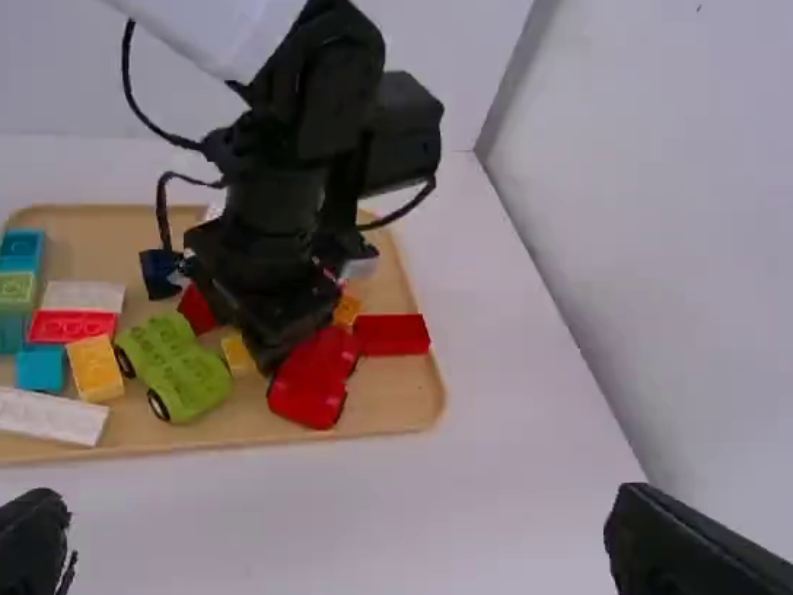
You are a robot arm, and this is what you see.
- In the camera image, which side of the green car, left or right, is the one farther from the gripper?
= left
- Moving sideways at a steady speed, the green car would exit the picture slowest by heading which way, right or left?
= right
